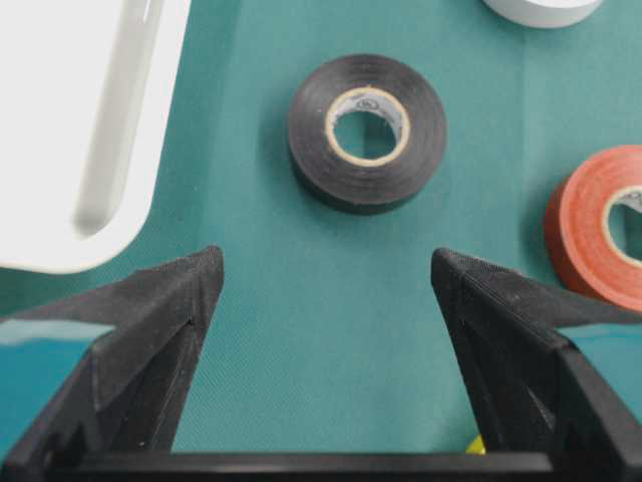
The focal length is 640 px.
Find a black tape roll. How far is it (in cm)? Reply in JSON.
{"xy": [375, 84], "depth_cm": 28.2}
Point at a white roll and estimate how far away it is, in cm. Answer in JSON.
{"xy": [563, 15], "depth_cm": 30.3}
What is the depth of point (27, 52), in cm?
29.3
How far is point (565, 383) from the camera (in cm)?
9.1
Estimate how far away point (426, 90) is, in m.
0.282
